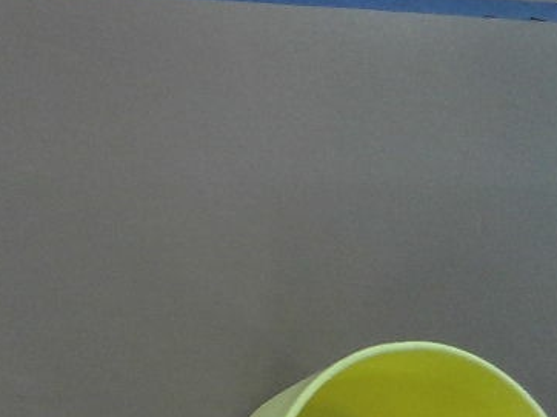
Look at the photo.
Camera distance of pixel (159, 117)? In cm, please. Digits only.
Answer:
25.8
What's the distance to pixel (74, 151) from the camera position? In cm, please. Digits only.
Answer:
24.6
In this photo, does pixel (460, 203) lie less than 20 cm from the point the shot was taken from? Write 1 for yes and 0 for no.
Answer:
0
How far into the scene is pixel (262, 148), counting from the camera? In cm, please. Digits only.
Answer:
26.7
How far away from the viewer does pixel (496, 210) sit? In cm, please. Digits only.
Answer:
28.8
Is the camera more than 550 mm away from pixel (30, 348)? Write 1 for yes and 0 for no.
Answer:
0
